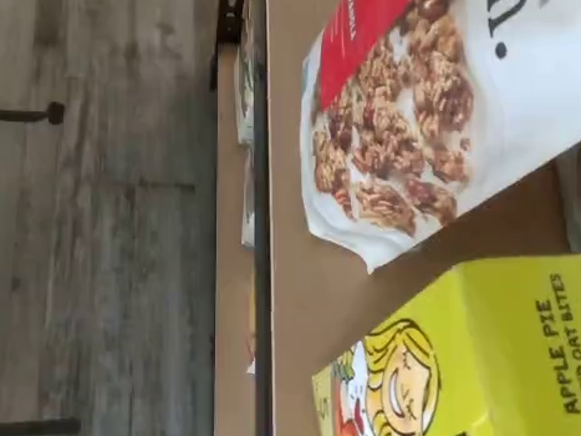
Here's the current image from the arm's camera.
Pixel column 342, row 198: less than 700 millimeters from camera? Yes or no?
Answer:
yes
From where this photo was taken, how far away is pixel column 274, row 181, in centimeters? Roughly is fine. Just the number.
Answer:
36
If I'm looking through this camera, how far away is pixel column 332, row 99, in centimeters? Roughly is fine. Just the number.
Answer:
31
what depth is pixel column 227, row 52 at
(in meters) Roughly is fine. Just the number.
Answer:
1.13
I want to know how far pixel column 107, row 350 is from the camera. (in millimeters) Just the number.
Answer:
1022
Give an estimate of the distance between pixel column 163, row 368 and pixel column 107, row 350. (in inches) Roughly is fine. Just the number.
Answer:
3
